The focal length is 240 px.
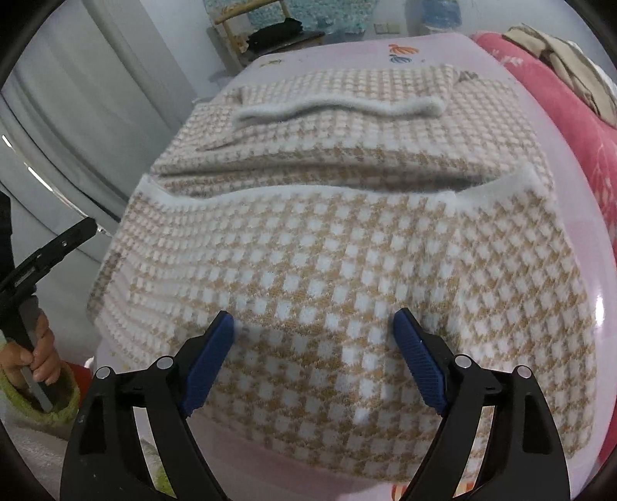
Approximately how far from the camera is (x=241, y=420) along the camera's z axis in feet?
0.311

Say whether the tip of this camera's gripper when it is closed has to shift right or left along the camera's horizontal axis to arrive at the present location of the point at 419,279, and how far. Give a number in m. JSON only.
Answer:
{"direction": "right", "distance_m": 0.054}

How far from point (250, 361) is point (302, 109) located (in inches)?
7.82

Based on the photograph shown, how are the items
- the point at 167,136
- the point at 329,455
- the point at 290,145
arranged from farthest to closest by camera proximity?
1. the point at 167,136
2. the point at 290,145
3. the point at 329,455

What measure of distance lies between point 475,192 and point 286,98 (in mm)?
198

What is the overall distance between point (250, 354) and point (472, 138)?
0.196 metres

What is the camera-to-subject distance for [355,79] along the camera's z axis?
0.632 feet

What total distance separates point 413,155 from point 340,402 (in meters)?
0.140

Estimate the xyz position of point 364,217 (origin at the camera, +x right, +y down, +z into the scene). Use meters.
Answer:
(0.028, -0.020, 0.129)

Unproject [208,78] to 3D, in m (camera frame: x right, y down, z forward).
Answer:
(-0.717, -1.191, 1.176)

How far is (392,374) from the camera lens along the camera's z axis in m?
0.095

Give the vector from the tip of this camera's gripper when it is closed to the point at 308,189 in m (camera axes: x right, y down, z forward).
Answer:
(-0.004, -0.078, 0.018)

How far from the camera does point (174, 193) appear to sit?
217mm

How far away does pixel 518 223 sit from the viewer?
10.4 centimetres

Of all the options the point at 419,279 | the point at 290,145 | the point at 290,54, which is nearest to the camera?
the point at 419,279

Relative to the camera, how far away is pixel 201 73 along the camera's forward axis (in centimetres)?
110.9

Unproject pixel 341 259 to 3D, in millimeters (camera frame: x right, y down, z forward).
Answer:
(14, 3, 120)

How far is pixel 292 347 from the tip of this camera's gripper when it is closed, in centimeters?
3.0

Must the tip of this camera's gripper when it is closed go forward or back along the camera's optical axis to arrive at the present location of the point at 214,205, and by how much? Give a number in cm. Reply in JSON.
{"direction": "forward", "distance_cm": 4.7}

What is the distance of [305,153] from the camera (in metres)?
0.148

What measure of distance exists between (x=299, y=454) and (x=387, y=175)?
0.166 meters

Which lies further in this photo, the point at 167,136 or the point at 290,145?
the point at 167,136

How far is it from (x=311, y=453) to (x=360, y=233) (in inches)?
4.54

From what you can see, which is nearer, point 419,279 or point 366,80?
point 419,279

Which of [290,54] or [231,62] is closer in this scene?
[290,54]

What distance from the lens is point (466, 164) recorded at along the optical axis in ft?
0.391

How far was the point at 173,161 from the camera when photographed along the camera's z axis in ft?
0.697
